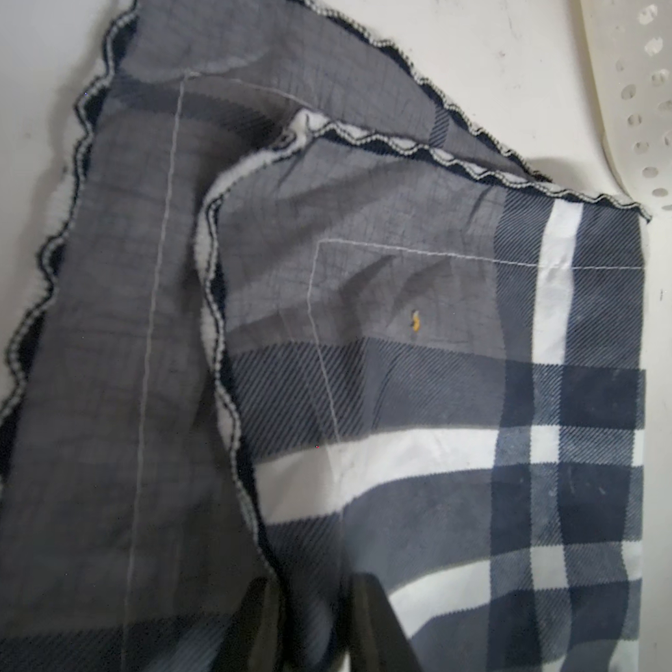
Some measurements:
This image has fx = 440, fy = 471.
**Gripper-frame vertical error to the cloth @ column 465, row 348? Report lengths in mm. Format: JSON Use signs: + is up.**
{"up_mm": 29}

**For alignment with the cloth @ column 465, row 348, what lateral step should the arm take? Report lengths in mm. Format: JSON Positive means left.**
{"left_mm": -43}

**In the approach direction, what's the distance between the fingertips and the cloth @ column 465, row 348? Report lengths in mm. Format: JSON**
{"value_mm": 52}

